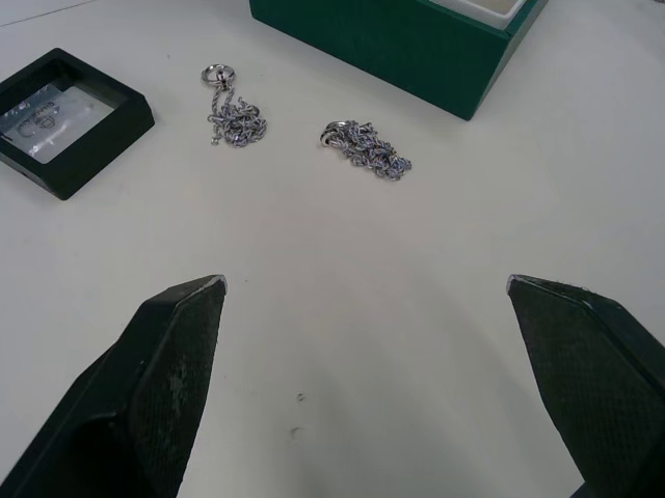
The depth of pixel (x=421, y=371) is 17 cm.
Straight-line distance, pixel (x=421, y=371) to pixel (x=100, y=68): 26 cm.
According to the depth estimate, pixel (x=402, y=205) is 22 cm from the camera.
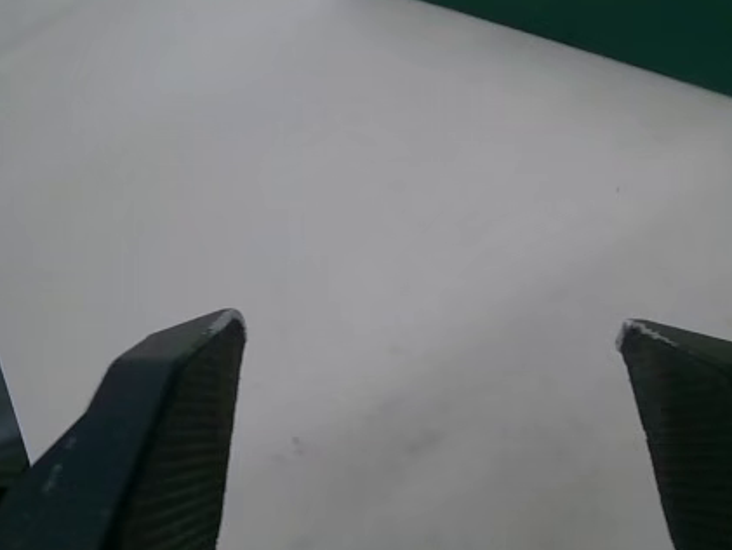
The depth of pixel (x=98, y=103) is 26 cm.
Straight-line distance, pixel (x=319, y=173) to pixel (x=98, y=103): 10 cm.
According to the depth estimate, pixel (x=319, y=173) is 22 cm from the camera.
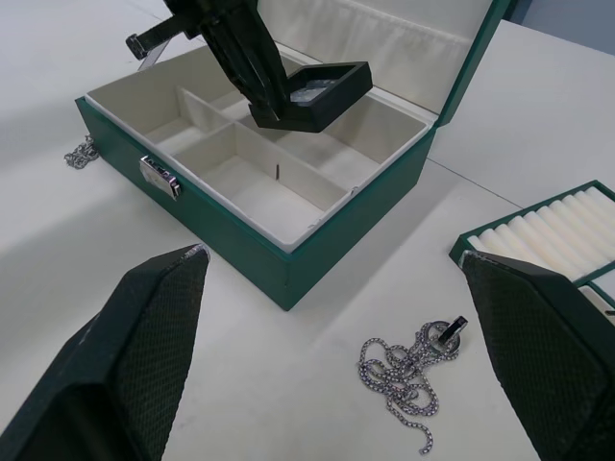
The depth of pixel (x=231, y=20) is 22 cm.
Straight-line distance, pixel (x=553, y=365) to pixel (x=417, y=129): 24 cm.
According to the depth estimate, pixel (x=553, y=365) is 7 cm from the camera.
